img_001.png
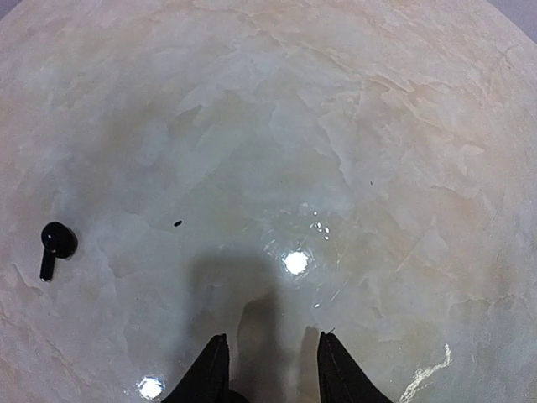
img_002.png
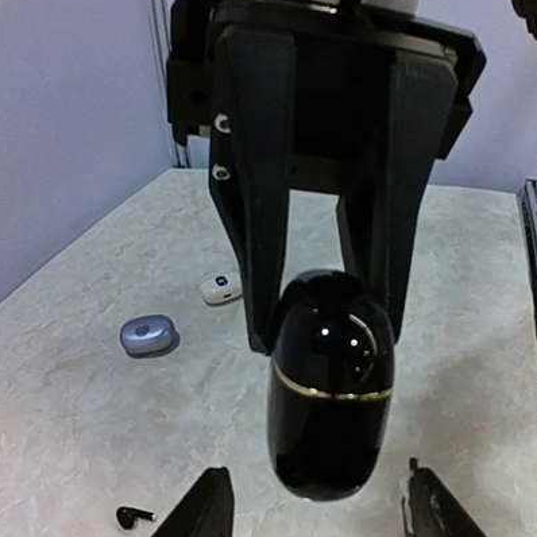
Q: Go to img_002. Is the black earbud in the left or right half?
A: left
